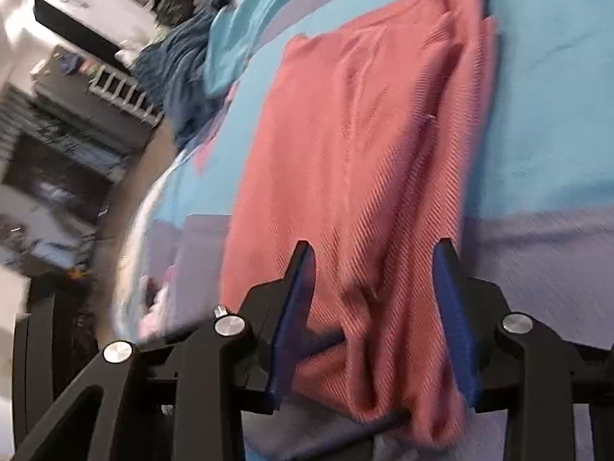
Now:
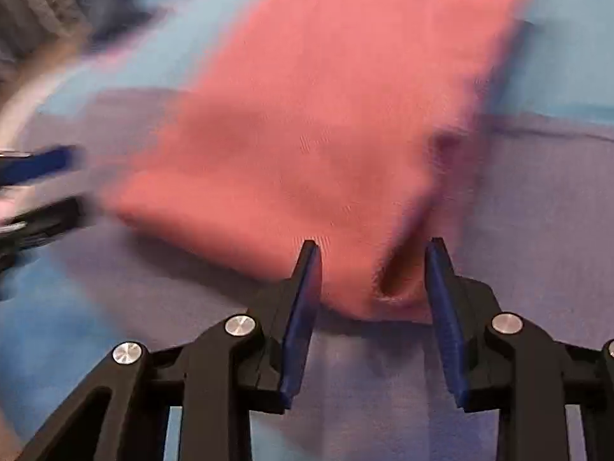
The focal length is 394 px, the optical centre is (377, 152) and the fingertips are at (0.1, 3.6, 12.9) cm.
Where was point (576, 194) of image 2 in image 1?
[581, 313]
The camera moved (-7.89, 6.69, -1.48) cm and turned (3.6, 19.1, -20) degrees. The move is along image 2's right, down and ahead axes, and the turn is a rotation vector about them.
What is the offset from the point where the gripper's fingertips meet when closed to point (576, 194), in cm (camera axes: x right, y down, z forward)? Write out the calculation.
In image 1: (581, 313)
Lens distortion: noticeable, but triangulation still works here
With the camera's turn undone = (581, 313) rotated by (-3.6, -19.1, 20) degrees = (375, 363)
Disparity in x = 375 - 576 = -201 px
Pixels from centre = 375 - 377 = -2 px
Depth = (focal length * move right - pixels from centre * move ahead) / disparity = (394 * (-7.89) - (-2) * (-1.48)) / (-201) = (-3108.66 - 2.96) / (-201) = -3111.62 / (-201) = 15.5 cm
Right of the camera: about 8.7 cm
Down from the camera: about 1.8 cm
Offset = (right, down, depth) - fingertips = (8.7, 1.8, 15.5) - (0.1, 3.6, 12.9) = (8.6, -1.8, 2.6) cm
Would the fingertips close on that exact spot? no
